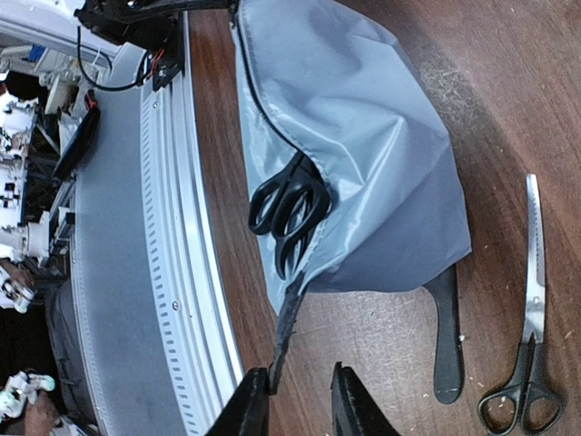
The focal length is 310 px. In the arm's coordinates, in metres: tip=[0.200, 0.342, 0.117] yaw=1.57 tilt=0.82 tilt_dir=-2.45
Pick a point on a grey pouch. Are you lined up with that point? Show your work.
Grey pouch: at (329, 86)
Going straight down, the gripper lands at: (396, 327)
Offset right in the picture ~ 0.005 m (as if seen from straight overhead; perspective puts the point's pixel left of the landing spot)
Offset up in the picture ~ 0.117 m
Picture right, in the arm's axes = (cos(yaw), sin(yaw)) = (cos(1.57), sin(1.57)) = (0.001, 1.000)
Picture up, in the arm's axes = (-sin(yaw), cos(yaw)) = (-1.000, 0.001)
Move = offset right * picture right + offset up * picture up = 0.005 * (0.001, 1.000) + 0.117 * (-1.000, 0.001) = (-0.117, 0.005) m
Goal = tip + move = (0.200, 0.342) + (-0.117, 0.005) = (0.083, 0.347) m
Distance to move = sqrt((-0.117)**2 + 0.005**2) = 0.117 m
Lined up (within 0.02 m)? 0.117 >= 0.02, so no
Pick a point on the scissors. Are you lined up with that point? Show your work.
Scissors: at (525, 388)
Going straight down, the gripper lands at: (396, 327)
Offset right in the picture ~ 0.082 m
Offset up in the picture ~ -0.038 m
Picture right, in the arm's axes = (cos(yaw), sin(yaw)) = (cos(1.57), sin(1.57)) = (0.001, 1.000)
Picture up, in the arm's axes = (-sin(yaw), cos(yaw)) = (-1.000, 0.001)
Move = offset right * picture right + offset up * picture up = 0.082 * (0.001, 1.000) + (-0.038) * (-1.000, 0.001) = (0.038, 0.082) m
Goal = tip + move = (0.200, 0.342) + (0.038, 0.082) = (0.238, 0.424) m
Distance to move = sqrt(0.038**2 + 0.082**2) = 0.090 m
Lined up (within 0.02 m)? 0.090 >= 0.02, so no
